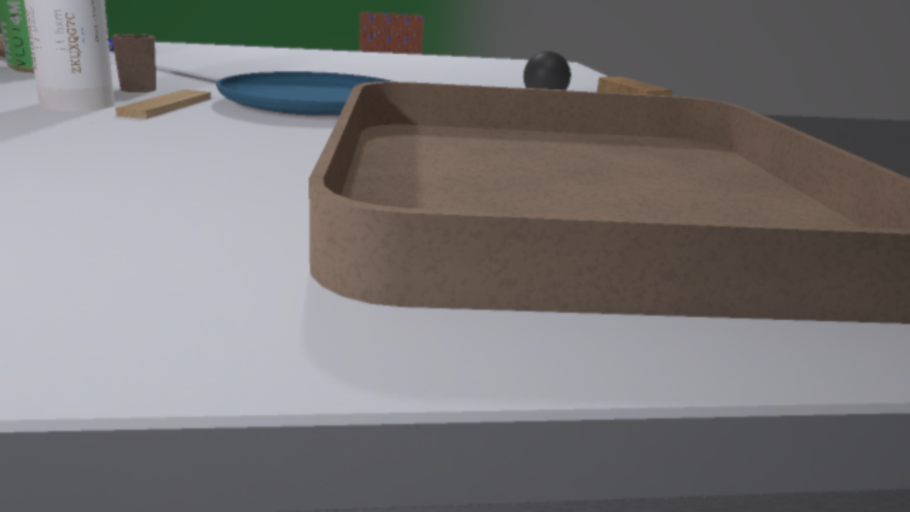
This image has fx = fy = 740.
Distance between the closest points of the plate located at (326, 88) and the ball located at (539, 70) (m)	0.11
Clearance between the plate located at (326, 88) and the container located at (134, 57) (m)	0.06
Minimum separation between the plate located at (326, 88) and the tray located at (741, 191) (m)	0.03
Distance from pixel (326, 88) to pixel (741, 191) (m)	0.37
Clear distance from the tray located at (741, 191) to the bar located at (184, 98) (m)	0.14
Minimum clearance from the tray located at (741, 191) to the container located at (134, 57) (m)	0.21
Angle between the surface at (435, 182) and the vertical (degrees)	90
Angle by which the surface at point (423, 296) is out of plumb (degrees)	0
